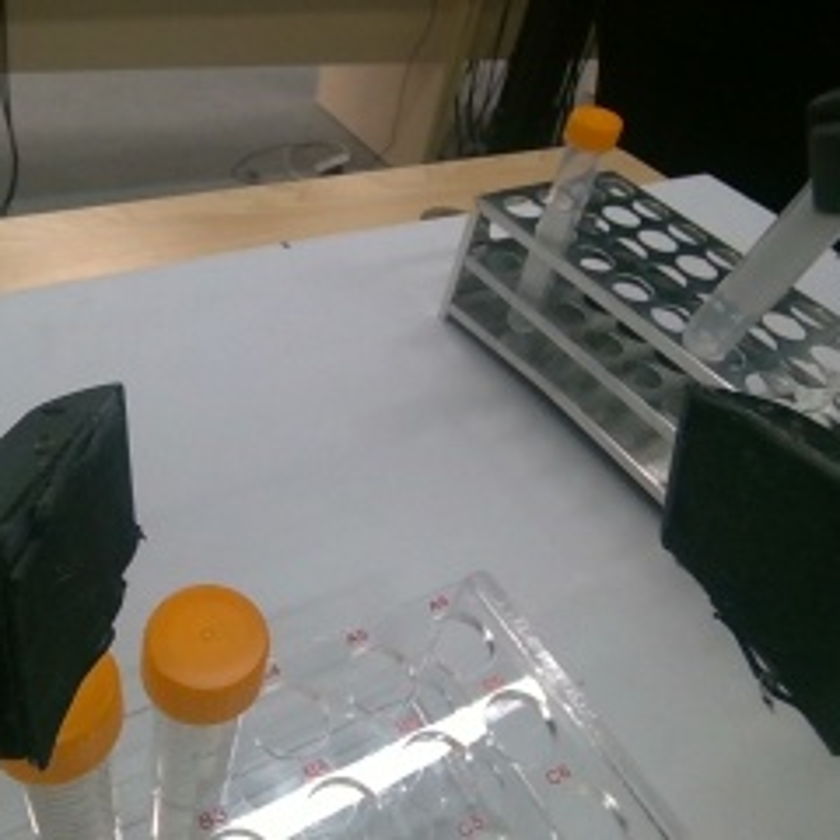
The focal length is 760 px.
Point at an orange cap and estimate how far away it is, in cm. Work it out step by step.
Location: (204, 645)
Endpoints: (206, 586), (206, 722)
Apparent span = 722 - 586 = 136 px
Physical span ≈ 2.2 cm
Distance from the camera = focal length · physical span / apparent span = 760 · 2.2 / 136 = 12.3 cm
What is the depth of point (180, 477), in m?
0.306
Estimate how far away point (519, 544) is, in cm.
30.9
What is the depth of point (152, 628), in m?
0.123
